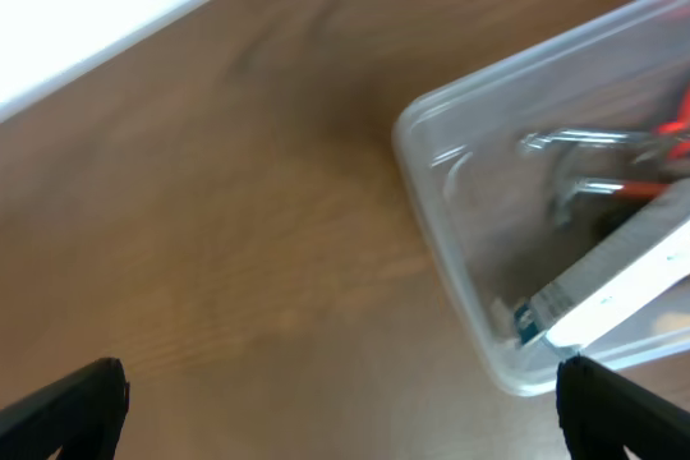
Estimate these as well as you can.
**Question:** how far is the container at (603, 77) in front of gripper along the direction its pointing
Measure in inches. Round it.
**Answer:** roughly 11 in

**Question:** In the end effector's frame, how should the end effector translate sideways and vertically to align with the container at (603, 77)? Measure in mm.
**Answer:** 203 mm to the right; 37 mm up

